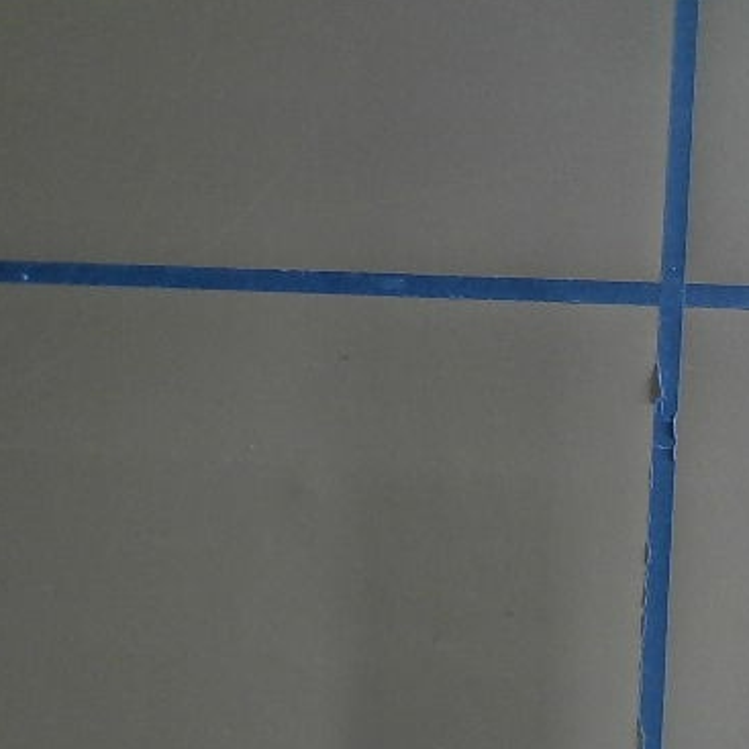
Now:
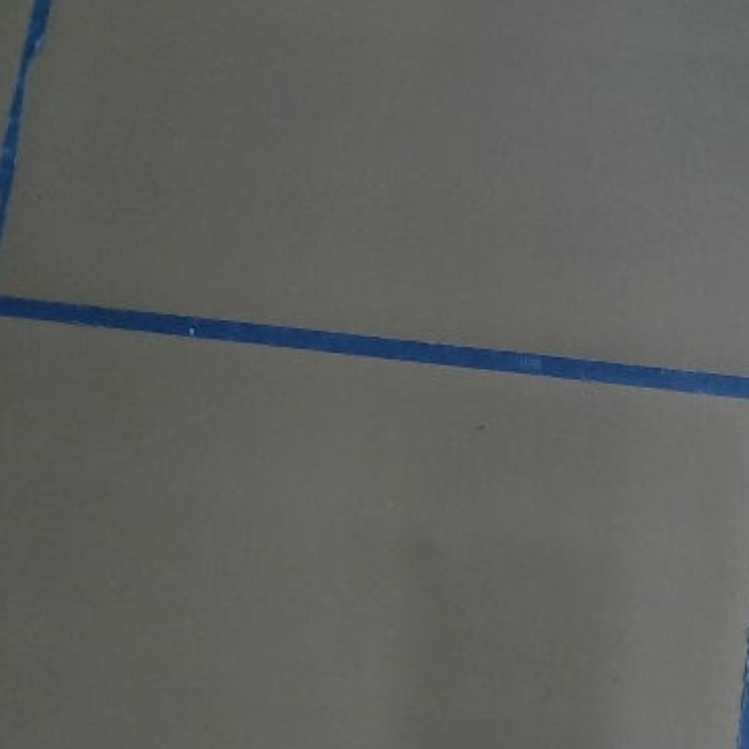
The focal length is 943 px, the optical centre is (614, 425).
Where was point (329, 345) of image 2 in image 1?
[174, 281]
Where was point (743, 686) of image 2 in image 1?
[644, 611]
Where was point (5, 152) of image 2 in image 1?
out of view
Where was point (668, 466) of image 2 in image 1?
[549, 383]
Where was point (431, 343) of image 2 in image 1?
[285, 270]
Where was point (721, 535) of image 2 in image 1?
[610, 453]
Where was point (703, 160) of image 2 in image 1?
[565, 46]
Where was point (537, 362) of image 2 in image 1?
[401, 282]
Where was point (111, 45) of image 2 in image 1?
out of view
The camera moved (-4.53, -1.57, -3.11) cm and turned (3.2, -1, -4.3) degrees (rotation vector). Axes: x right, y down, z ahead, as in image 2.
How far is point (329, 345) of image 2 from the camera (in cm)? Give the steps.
Match in image 1: (174, 281)
Lens distortion: small
With the camera's turn undone = (174, 281) rotated by (-3.2, 1, 4.3) degrees = (207, 304)
Parallax in x = 207 - 329 = -122 px
Pixels from centre = 207 - 614 = -407 px
Depth = (focal length · move right - pixels from centre · move ahead) / parallax = (943 · (-4.53) - (-407) · (-3.11)) / (-122) = (-4271.79 - 1265.77) / (-122) = -5537.56 / (-122) = 45.4 cm
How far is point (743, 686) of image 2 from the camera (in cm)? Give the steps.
Match in image 1: (644, 611)
Lens distortion: small
With the camera's turn undone = (644, 611) rotated by (-3.2, 1, 4.3) degrees = (645, 669)
Parallax in x = 645 - 743 = -98 px
Pixels from centre = 645 - 614 = 31 px
Depth = (focal length · move right - pixels from centre · move ahead) / parallax = (943 · (-4.53) - 31 · (-3.11)) / (-98) = (-4271.79 - (-96.41)) / (-98) = -4175.38 / (-98) = 42.6 cm
